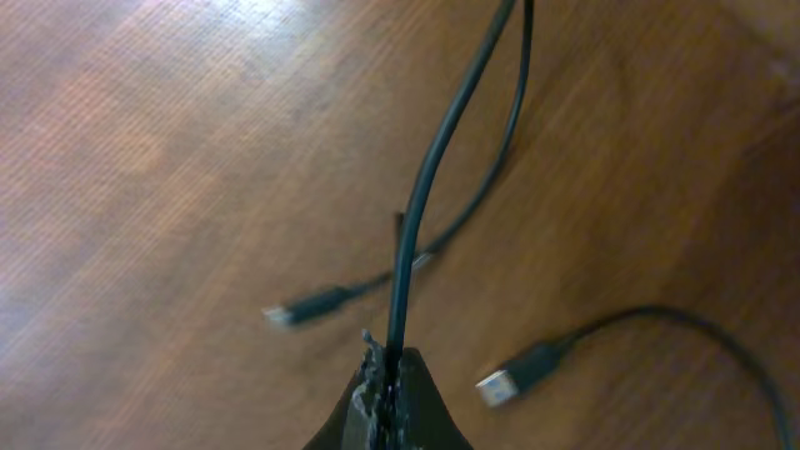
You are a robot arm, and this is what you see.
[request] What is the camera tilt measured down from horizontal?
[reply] 80°
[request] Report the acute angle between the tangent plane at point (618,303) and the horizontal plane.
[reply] 0°
